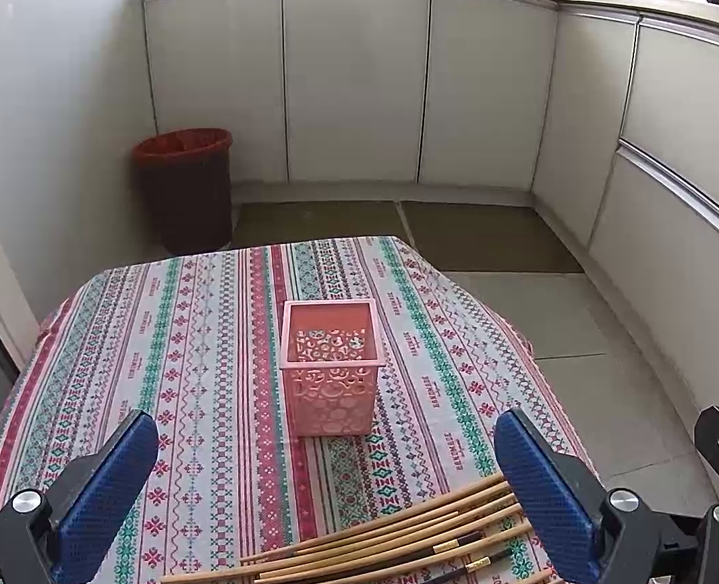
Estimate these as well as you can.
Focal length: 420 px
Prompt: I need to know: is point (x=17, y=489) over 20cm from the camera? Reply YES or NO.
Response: YES

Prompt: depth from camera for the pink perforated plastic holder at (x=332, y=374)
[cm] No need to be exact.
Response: 31cm

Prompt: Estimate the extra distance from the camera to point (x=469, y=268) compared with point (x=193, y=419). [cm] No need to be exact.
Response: 72cm

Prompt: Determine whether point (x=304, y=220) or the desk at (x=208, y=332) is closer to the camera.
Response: The desk at (x=208, y=332)

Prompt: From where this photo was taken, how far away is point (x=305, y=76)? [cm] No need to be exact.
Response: 107cm

